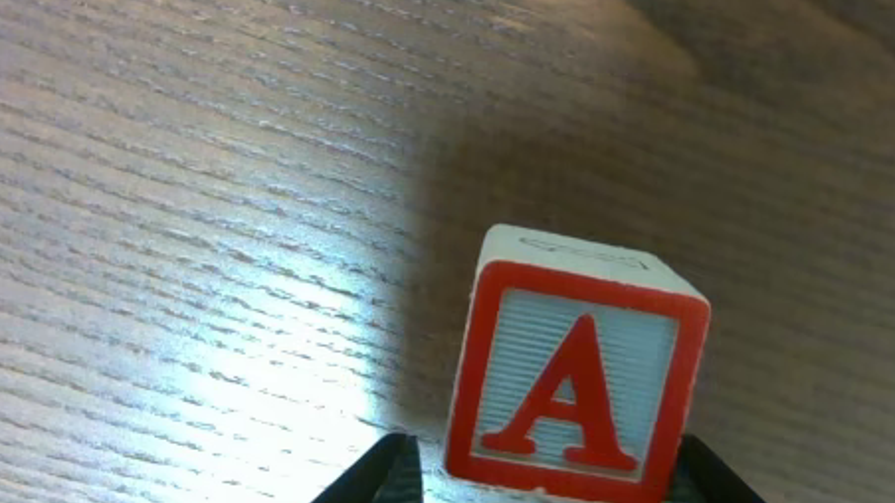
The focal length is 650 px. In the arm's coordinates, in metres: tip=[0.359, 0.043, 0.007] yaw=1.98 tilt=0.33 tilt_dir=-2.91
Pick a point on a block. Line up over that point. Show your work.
Block: at (585, 331)
Spot straight below the gripper: (530, 468)
Gap right in the picture ≈ 0.006 m
Gap up in the picture ≈ 0.025 m
Picture right, in the arm's axes = (cos(yaw), sin(yaw)) = (cos(1.98), sin(1.98)) = (-0.398, 0.917)
Picture up, in the arm's axes = (-sin(yaw), cos(yaw)) = (-0.917, -0.398)
Move = gap right × picture right + gap up × picture up = 0.006 × (-0.398, 0.917) + 0.025 × (-0.917, -0.398) = (-0.025, -0.004) m
New position = tip + move = (0.359, 0.043) + (-0.025, -0.004) = (0.334, 0.039) m
Distance to move = √((-0.025)² + (-0.004)²) = 0.025 m
Lined up to begin with (within 0.02 m)? 0.025 ≥ 0.02, so no
